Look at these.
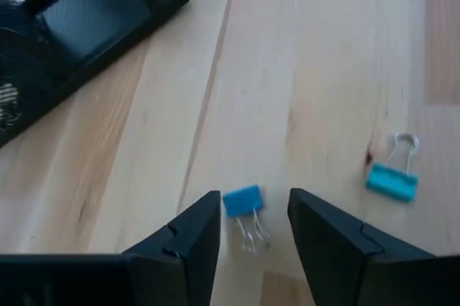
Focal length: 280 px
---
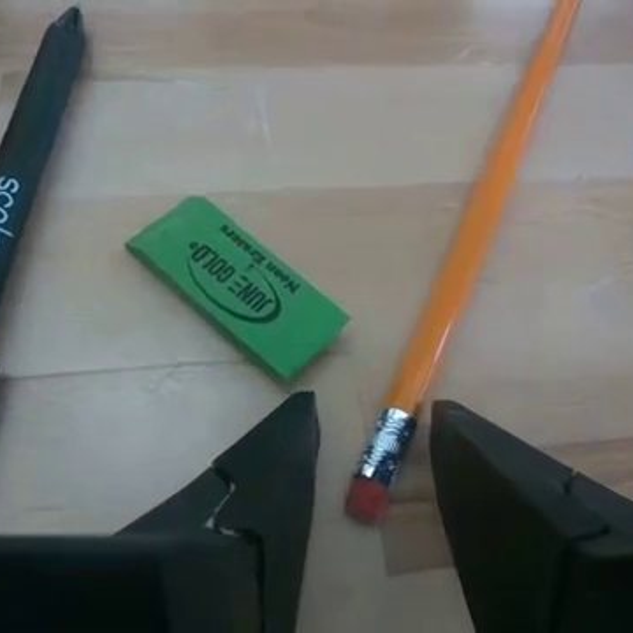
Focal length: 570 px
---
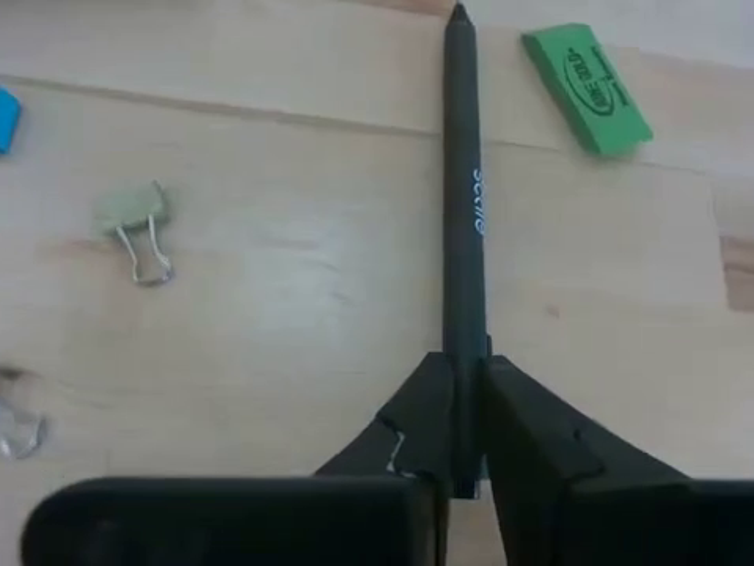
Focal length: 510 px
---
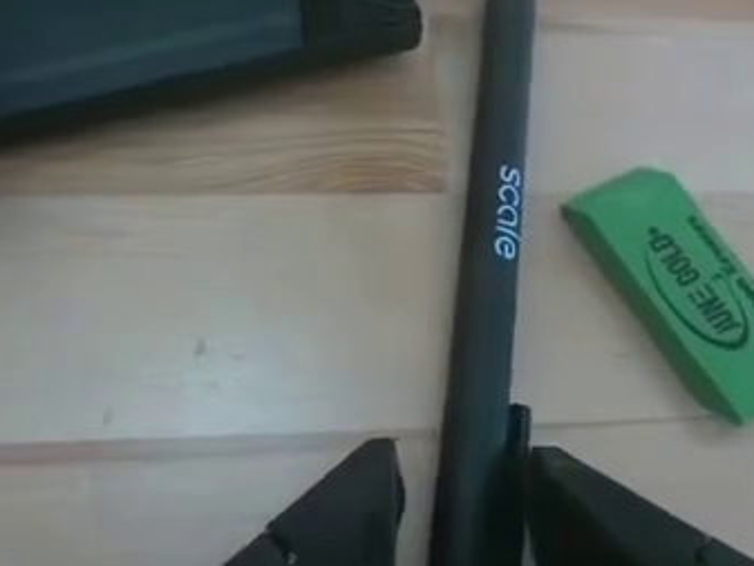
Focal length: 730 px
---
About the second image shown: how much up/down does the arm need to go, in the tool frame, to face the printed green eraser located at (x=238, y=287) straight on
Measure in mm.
Target offset 24mm up.
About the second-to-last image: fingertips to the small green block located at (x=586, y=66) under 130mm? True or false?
True.
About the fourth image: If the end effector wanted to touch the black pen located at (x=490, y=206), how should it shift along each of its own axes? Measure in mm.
I'd say 4mm right, 38mm up and 8mm forward.
